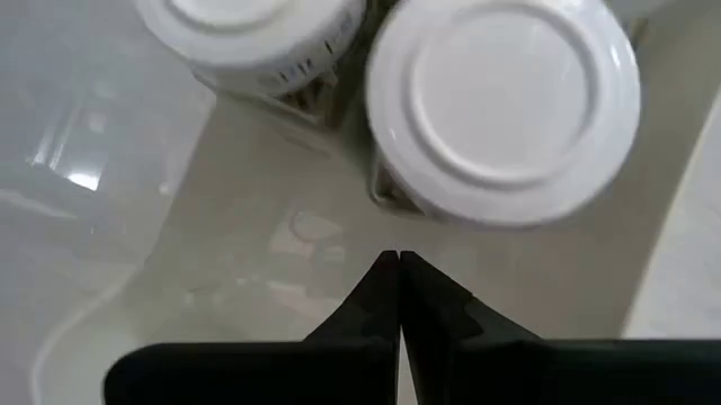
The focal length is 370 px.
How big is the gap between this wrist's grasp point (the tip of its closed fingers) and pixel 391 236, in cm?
6.5

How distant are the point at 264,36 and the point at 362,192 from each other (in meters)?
0.113

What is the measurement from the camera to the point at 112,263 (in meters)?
0.189

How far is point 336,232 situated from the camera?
0.577 feet

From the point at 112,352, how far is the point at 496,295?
0.641ft

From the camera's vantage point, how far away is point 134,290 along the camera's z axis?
0.614ft

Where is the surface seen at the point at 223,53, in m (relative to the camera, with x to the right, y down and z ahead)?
(-0.027, -0.028, 0.068)

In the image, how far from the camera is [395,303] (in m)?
0.073

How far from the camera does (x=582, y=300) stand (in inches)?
6.60

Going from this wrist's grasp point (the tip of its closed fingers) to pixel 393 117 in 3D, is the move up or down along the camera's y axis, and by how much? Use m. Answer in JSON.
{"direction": "up", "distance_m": 0.034}

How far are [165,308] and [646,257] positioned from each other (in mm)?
234

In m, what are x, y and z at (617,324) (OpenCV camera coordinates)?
(0.116, 0.055, 0.166)

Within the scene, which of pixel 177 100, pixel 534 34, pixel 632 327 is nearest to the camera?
pixel 534 34

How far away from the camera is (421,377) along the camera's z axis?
7.8 cm

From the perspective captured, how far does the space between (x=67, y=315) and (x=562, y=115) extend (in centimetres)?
24.1

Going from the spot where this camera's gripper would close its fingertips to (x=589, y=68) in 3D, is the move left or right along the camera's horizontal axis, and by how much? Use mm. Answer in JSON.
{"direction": "right", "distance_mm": 28}

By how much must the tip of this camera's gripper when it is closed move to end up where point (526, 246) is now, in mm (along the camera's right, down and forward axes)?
(64, 1, 61)

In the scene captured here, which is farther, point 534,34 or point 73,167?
point 73,167

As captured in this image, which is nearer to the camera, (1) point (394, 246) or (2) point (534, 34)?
(2) point (534, 34)

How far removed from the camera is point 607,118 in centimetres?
6.2

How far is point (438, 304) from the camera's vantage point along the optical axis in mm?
71

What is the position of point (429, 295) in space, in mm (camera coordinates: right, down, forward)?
(13, 19, 75)

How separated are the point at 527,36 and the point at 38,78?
0.250 meters

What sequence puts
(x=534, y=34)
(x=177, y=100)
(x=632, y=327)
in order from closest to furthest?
(x=534, y=34)
(x=632, y=327)
(x=177, y=100)

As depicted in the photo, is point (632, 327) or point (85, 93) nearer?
point (632, 327)

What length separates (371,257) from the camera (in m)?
0.174
